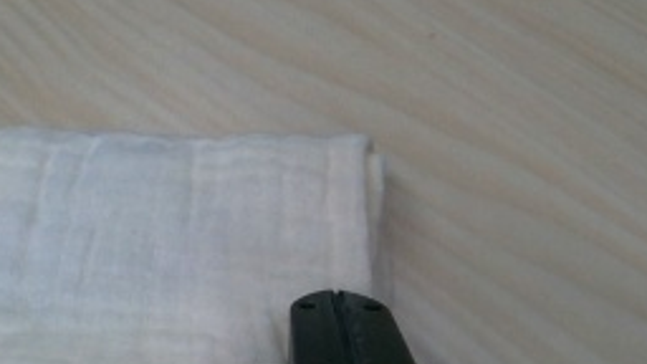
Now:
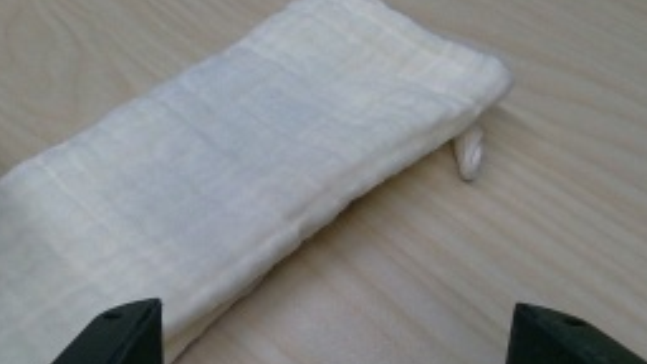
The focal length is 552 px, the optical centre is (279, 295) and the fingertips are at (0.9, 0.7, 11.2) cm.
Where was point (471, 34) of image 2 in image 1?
[381, 96]
